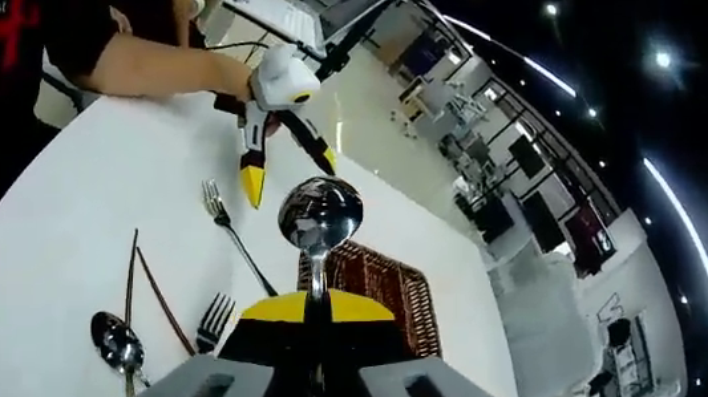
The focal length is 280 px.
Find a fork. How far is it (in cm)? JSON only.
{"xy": [214, 205], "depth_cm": 35.3}
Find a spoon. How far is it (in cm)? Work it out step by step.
Pixel: (320, 214)
Edge pixels: (279, 215), (337, 245)
Size in pixels = √((337 - 279)² + (245 - 215)²) = 65 px
True size ≈ 3.4 cm
Depth = focal length × true size / size in pixels = 280 × 3.4 / 65 = 14.6 cm
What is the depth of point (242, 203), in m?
0.393
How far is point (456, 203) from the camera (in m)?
3.895
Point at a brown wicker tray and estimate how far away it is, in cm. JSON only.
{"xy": [356, 268], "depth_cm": 40.2}
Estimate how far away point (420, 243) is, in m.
0.657
